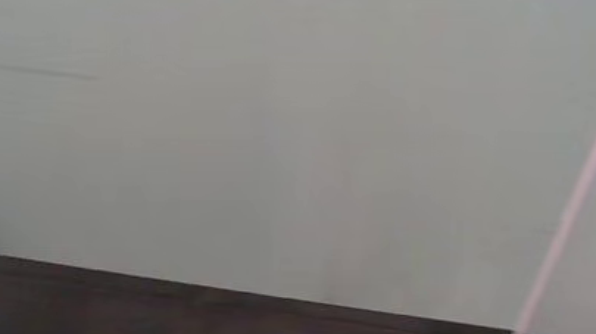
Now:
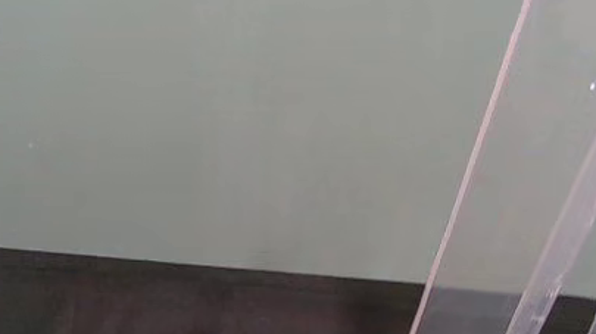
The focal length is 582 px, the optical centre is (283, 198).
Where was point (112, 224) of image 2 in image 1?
[192, 253]
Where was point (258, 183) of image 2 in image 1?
[332, 221]
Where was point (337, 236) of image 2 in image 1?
[406, 276]
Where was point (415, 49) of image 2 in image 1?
[493, 100]
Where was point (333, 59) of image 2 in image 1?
[412, 108]
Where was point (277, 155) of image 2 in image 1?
[353, 195]
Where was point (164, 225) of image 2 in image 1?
[240, 257]
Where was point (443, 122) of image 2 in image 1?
[518, 171]
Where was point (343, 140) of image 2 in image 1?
[418, 184]
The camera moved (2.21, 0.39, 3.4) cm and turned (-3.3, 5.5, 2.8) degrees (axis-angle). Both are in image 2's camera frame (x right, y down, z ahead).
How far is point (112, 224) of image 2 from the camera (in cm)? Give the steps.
In image 1: (192, 253)
Lens distortion: small
Corrected for the turn = (192, 253) rotated by (3.3, -5.5, -2.8) degrees = (136, 226)
Parallax in x = 136 - 112 = 24 px
Pixels from centre = 136 - 283 = -147 px
Depth = (focal length * move right - pixels from centre * move ahead) / parallax = (582 * 2.21 - (-147) * 3.4) / 24 = (1286.22 - (-499.8)) / 24 = 1786.02 / 24 = 74.4 cm
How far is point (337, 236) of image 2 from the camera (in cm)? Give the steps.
In image 1: (406, 276)
Lens distortion: small
Corrected for the turn = (406, 276) rotated by (3.3, -5.5, -2.8) degrees = (351, 237)
Parallax in x = 351 - 337 = 14 px
Pixels from centre = 351 - 283 = 68 px
Depth = (focal length * move right - pixels from centre * move ahead) / parallax = (582 * 2.21 - 68 * 3.4) / 14 = (1286.22 - 231.2) / 14 = 1055.02 / 14 = 75.4 cm
